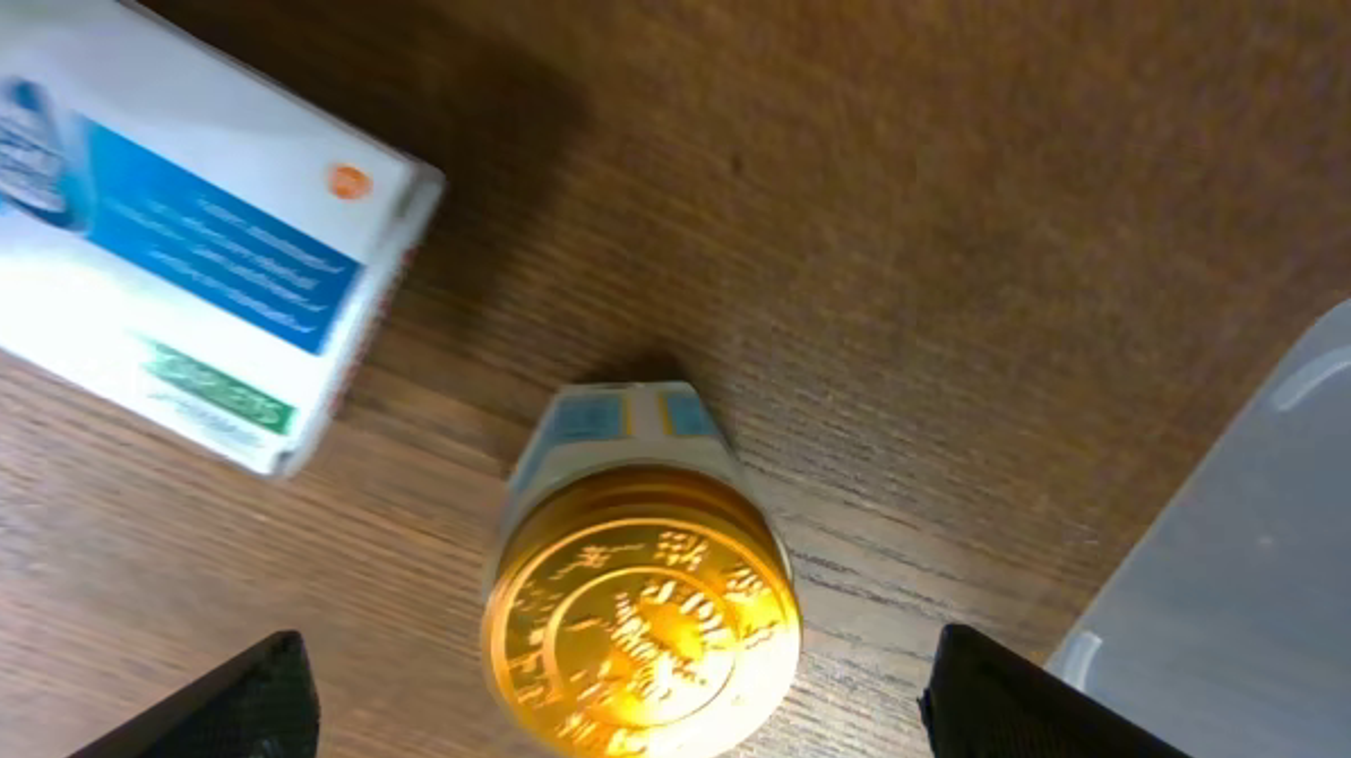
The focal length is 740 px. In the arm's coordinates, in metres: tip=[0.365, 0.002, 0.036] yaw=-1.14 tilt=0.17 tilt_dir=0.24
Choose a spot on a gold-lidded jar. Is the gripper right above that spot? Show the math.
Gold-lidded jar: at (639, 625)
Going straight down, the gripper lands at: (622, 668)
Error right in the image ≈ 0.002 m
Error up in the image ≈ 0.011 m
Image right, in the arm's axes = (cos(yaw), sin(yaw)) = (cos(-1.14), sin(-1.14)) = (0.418, -0.909)
Image up, in the arm's axes = (-sin(yaw), cos(yaw)) = (0.909, 0.418)
Move = error right × image right + error up × image up = 0.002 × (0.418, -0.909) + 0.011 × (0.909, 0.418) = (0.011, 0.003) m
Target = tip + move = (0.365, 0.002) + (0.011, 0.003) = (0.376, 0.005) m
Length of the move = √(0.011² + 0.003²) = 0.011 m
Lined up (within 0.02 m)? 0.011 < 0.02, so yes
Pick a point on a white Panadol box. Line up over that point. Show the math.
White Panadol box: at (161, 227)
Going straight down, the gripper lands at: (622, 668)
Error right in the image ≈ -0.059 m
Error up in the image ≈ 0.054 m
Image right, in the arm's axes = (cos(yaw), sin(yaw)) = (cos(-1.14), sin(-1.14)) = (0.418, -0.909)
Image up, in the arm's axes = (-sin(yaw), cos(yaw)) = (0.909, 0.418)
Move = error right × image right + error up × image up = -0.059 × (0.418, -0.909) + 0.054 × (0.909, 0.418) = (0.024, 0.076) m
Target = tip + move = (0.365, 0.002) + (0.024, 0.076) = (0.389, 0.078) m
Length of the move = √(0.024² + 0.076²) = 0.080 m
Lined up to begin with (within 0.02 m)? 0.080 ≥ 0.02, so no
